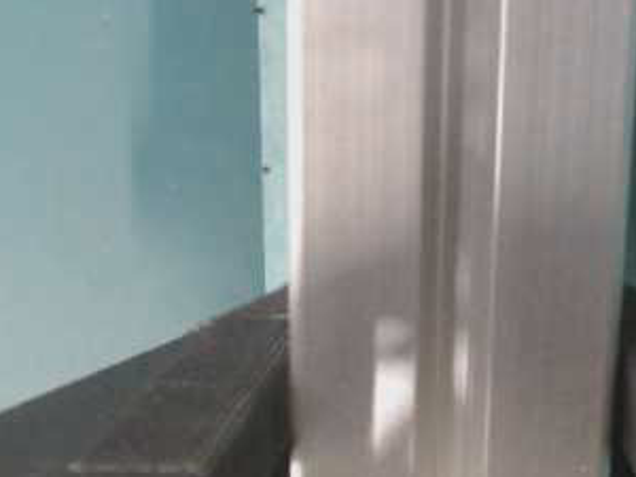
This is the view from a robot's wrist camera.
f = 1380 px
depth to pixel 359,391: 122 mm
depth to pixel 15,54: 180 mm
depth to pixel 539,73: 115 mm
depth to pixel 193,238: 186 mm
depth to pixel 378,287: 120 mm
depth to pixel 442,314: 124 mm
